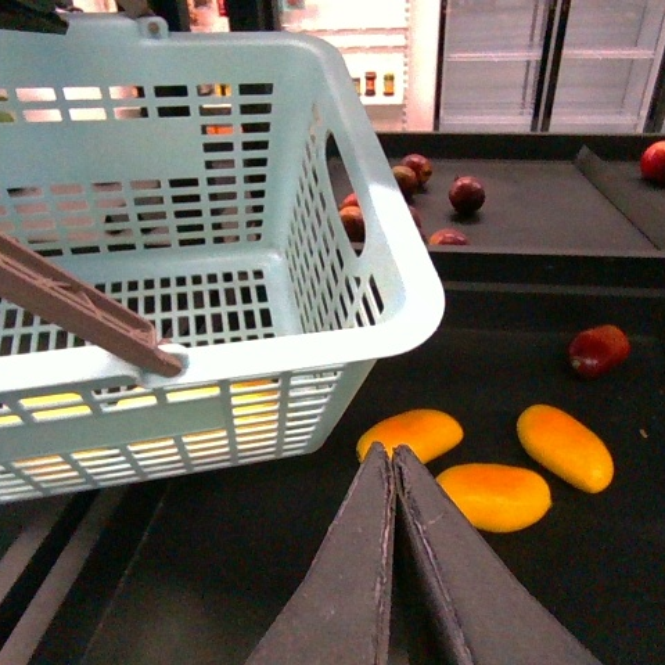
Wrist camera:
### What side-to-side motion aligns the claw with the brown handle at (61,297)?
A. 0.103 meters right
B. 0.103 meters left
B

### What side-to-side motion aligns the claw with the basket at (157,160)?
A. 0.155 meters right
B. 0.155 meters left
B

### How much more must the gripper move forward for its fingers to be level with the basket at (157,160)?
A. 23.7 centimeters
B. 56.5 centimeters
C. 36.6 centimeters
C

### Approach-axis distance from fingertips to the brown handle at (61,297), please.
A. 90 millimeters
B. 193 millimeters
A

